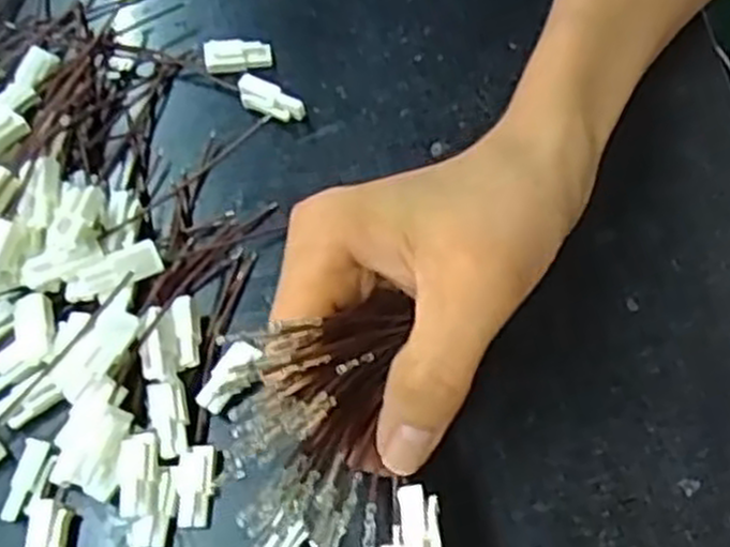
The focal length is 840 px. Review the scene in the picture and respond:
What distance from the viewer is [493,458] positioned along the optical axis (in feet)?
0.892

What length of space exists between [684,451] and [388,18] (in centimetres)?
20.6

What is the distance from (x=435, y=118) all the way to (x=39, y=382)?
0.553 ft

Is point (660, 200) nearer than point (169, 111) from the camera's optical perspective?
Yes

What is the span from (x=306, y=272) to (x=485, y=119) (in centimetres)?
12.9

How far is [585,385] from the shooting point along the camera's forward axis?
0.917 ft

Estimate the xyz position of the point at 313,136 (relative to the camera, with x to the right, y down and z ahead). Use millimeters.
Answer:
(-18, -52, 331)

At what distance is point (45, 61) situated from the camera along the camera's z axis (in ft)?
1.111

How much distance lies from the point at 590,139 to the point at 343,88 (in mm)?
114

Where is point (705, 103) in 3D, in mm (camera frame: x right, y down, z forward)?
(136, -68, 324)

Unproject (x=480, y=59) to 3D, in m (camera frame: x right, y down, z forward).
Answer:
(0.047, -0.086, 0.338)

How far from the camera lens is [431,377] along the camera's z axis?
0.707 ft

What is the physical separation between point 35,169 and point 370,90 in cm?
12.4

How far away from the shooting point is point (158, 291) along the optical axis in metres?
0.293

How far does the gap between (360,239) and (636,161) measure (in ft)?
0.447

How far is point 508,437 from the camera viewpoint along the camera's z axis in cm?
27.4

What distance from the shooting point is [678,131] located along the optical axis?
12.54 inches

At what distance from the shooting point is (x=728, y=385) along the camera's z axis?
27.7cm

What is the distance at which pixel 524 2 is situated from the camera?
13.71 inches
